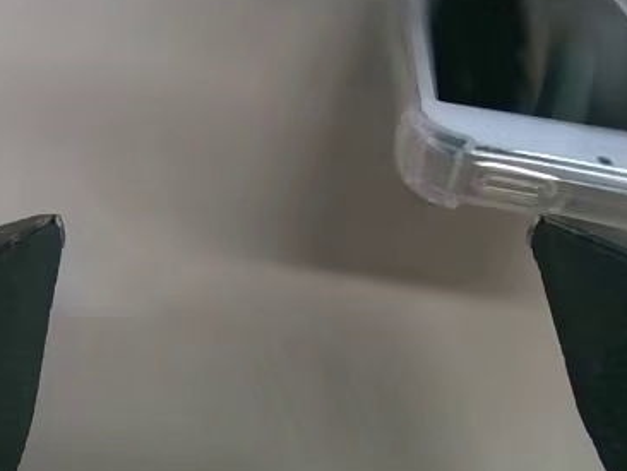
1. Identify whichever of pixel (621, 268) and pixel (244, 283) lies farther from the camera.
Pixel (244, 283) is the farther one.
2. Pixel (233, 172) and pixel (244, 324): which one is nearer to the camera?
Pixel (244, 324) is in front.
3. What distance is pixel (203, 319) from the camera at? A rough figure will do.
About 13 cm.
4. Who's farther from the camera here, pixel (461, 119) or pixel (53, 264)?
pixel (461, 119)
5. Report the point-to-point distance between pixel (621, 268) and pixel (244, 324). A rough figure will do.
Around 7 cm, point to point.
